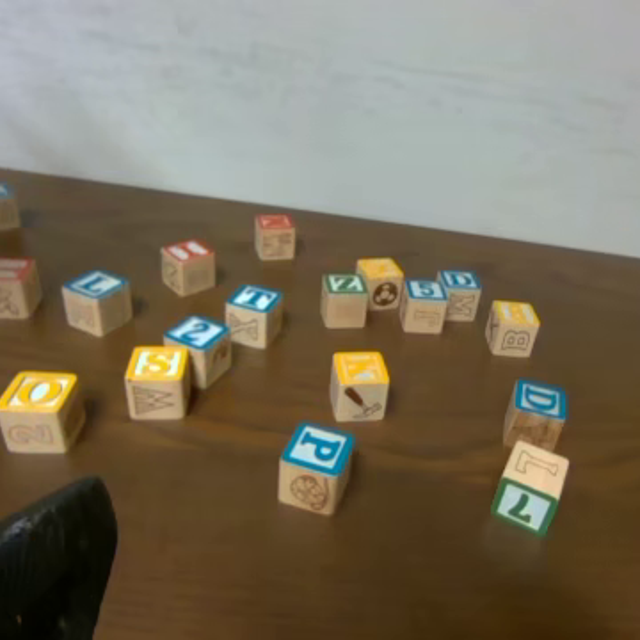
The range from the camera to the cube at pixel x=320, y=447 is 29 cm.
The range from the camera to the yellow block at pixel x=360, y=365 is 34 cm.
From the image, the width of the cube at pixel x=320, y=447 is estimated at 3 cm.
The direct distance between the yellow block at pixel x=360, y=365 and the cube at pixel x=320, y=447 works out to 7 cm.
